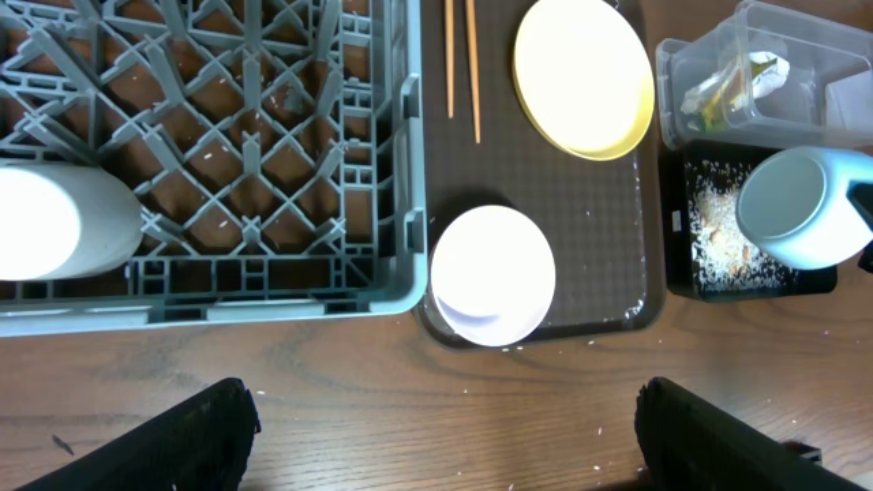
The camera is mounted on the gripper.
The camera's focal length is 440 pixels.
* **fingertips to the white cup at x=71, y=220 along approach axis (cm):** 13.8
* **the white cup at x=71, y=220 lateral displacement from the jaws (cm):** left: 19.0
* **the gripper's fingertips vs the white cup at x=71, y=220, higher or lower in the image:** lower
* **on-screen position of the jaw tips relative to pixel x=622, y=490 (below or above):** above
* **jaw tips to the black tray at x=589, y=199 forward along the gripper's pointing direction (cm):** 38.3
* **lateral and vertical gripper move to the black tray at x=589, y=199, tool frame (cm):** right: 16.3, down: 9.4
